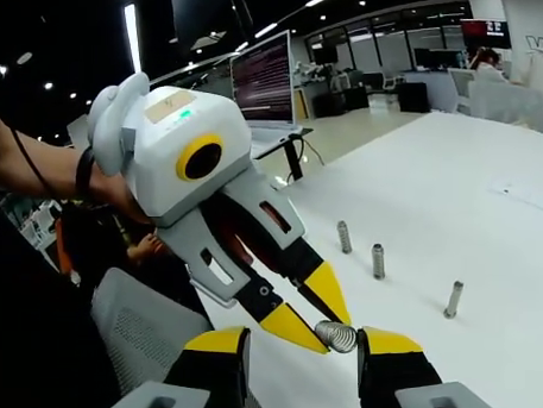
Compute the norm of the vector from the point at (314, 333) to the point at (333, 135).
A. 3.870 meters B. 2.261 meters
A.

What's the distance to the point at (405, 215) from the camera position?
A. 0.246 meters B. 0.418 meters
B.

How far is the point at (333, 135) from where the picture was taken?
A. 3.719 meters B. 5.850 meters
A.

The point at (435, 48) is further than the point at (472, 349) by how much?
A. 8.015 meters B. 3.737 meters
B.

Would the point at (314, 333) be farther from the viewpoint than the point at (218, 76)?
A. No B. Yes
A.

More than 0.1 meters between the camera and the point at (137, 363)?
A. Yes B. No
A.

